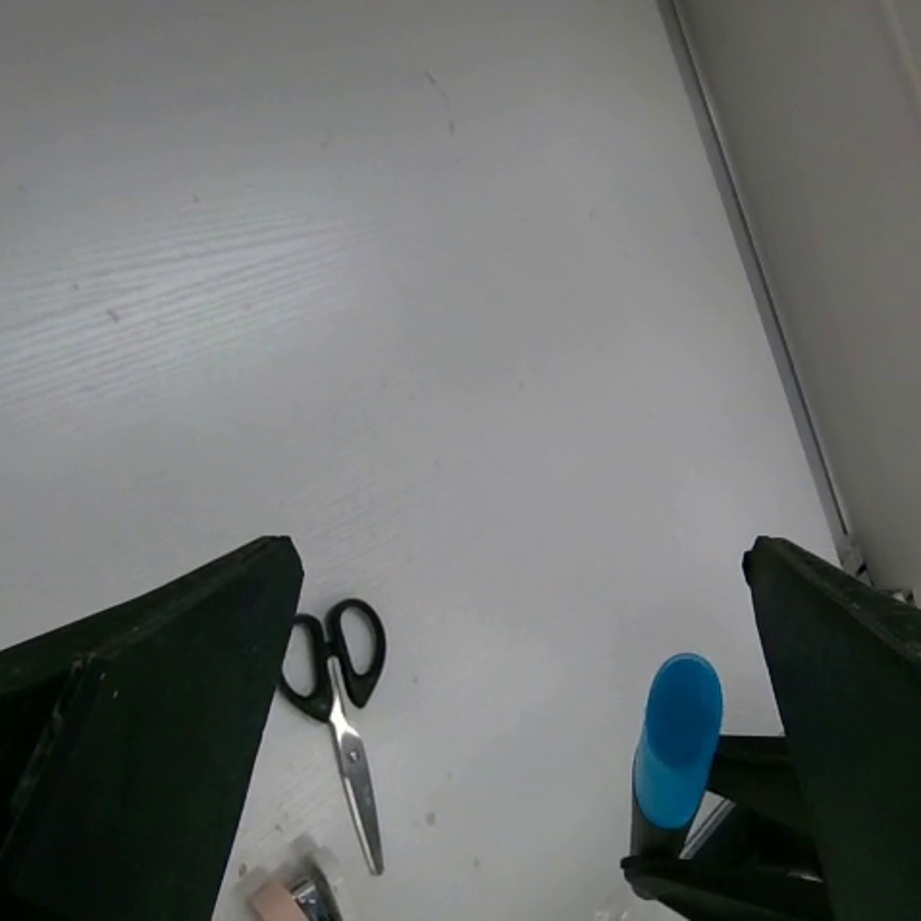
Is the scissors sitting left or right of the fingertips?
left
How far is it, along the gripper's heading, from the fingertips to the scissors? Give it in centimetres. Leave out the unit.
9.0
